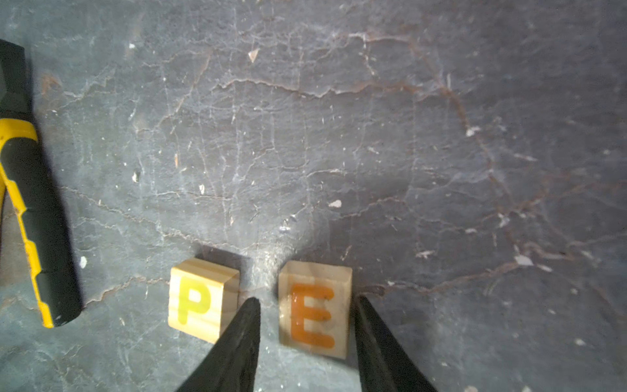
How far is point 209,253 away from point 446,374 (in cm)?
12.1

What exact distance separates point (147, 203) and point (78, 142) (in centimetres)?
6.5

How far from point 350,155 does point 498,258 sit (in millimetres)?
67

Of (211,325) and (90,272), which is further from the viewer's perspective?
(90,272)

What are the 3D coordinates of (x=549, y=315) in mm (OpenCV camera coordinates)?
(89, 43, 80)

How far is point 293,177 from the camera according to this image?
0.338ft

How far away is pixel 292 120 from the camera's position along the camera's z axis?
0.333ft

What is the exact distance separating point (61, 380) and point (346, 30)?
11.10 inches

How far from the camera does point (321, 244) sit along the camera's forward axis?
0.101 m

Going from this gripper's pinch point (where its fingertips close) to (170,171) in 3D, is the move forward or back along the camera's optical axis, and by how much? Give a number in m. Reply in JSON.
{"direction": "forward", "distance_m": 0.026}

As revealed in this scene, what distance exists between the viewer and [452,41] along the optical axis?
3.26 inches

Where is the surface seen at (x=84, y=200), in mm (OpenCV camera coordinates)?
(-145, 6, 141)

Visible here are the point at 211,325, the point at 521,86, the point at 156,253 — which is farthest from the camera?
the point at 156,253

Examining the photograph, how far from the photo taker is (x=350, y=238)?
0.098 metres

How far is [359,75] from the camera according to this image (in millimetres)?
92

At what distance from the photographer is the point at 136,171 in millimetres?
128

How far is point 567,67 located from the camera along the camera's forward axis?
0.245ft

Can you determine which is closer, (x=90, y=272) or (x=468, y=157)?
(x=468, y=157)

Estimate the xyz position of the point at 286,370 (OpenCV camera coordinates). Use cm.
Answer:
(-1.1, 8.5, 11.0)

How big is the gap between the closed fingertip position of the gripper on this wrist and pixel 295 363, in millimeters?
33

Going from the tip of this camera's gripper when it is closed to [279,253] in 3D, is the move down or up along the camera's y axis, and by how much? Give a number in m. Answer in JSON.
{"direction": "up", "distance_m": 0.022}

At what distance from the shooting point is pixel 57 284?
0.137 meters

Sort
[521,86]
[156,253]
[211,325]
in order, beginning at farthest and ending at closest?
[156,253], [211,325], [521,86]

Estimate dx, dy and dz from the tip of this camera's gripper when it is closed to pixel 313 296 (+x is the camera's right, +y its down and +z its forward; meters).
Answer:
(0.001, -0.010, -0.006)

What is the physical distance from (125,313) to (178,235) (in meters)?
0.066

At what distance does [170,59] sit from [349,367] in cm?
17.0
